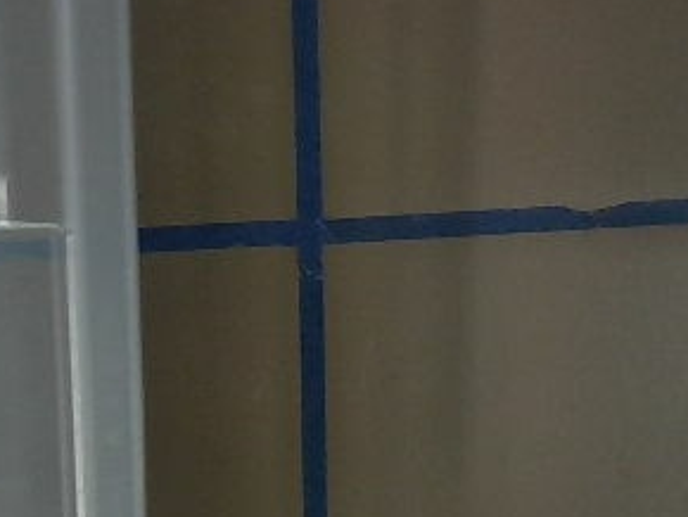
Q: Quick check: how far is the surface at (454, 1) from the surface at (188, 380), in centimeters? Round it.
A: 18 cm
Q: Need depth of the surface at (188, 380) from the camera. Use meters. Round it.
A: 0.44 m
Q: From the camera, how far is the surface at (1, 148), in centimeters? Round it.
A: 41 cm
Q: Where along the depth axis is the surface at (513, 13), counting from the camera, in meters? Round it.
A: 0.45 m
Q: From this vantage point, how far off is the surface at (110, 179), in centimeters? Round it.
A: 42 cm
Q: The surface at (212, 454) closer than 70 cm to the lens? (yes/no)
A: yes
